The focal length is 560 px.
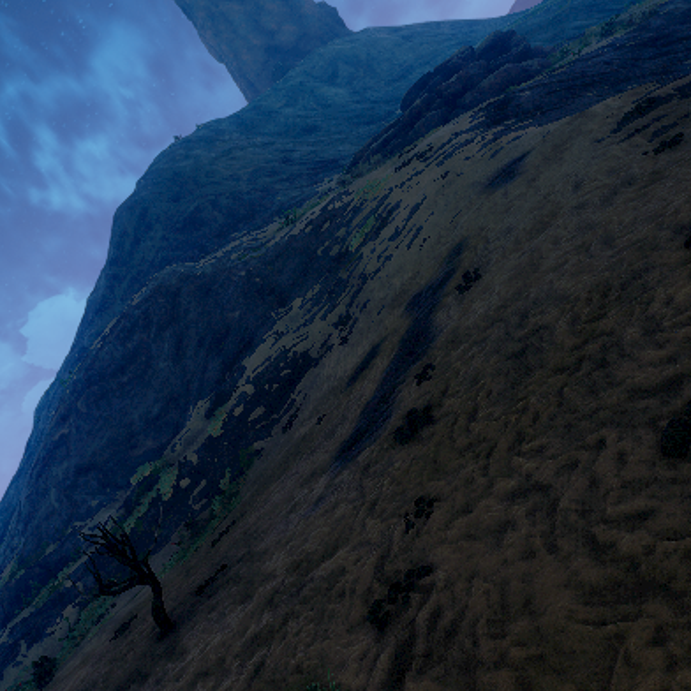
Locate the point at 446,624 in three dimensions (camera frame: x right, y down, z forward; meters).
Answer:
(0.56, 1.55, 3.02)

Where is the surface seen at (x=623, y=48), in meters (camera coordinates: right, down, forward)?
(11.42, -12.14, 23.84)

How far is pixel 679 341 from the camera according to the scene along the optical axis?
3834 mm

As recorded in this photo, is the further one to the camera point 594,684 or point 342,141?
point 342,141

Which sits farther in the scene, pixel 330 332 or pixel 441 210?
pixel 330 332

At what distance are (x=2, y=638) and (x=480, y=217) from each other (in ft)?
72.5

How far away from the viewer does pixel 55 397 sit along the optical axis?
43.1 m

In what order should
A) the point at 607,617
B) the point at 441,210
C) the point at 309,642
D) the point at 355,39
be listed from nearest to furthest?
the point at 607,617, the point at 309,642, the point at 441,210, the point at 355,39

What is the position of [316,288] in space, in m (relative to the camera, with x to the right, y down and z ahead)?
(-1.07, -2.06, 20.95)

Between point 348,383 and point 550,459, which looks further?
point 348,383

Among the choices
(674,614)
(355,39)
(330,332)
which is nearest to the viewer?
(674,614)

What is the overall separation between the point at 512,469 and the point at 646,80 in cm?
1808

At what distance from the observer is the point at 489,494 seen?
4.03m

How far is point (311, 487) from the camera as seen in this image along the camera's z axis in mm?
8854

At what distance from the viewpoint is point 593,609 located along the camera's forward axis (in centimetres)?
235

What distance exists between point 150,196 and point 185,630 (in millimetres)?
42317

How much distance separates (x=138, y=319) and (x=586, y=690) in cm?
2958

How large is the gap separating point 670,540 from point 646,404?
4.12ft

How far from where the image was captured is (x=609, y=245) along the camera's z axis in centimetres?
694

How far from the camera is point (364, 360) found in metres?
12.7

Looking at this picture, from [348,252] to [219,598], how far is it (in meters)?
14.3

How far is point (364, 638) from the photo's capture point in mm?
3603

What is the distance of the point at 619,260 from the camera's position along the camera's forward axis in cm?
627
